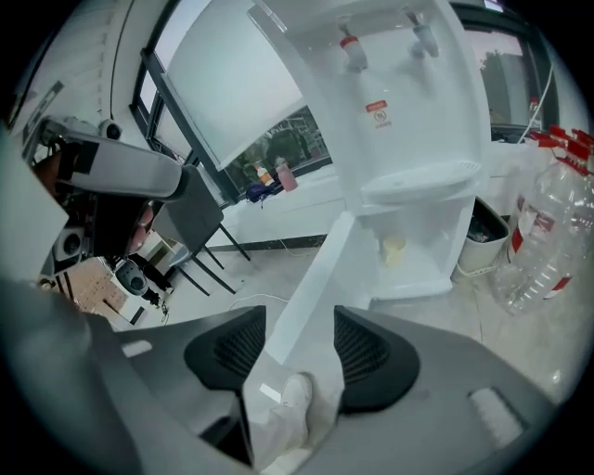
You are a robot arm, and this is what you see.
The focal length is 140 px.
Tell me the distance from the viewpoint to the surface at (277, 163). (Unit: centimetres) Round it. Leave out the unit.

102

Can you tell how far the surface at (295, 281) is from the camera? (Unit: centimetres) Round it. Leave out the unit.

76

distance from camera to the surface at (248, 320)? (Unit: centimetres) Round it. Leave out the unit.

8

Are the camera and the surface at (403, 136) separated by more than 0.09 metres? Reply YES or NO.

YES

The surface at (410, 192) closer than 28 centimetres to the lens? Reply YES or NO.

YES

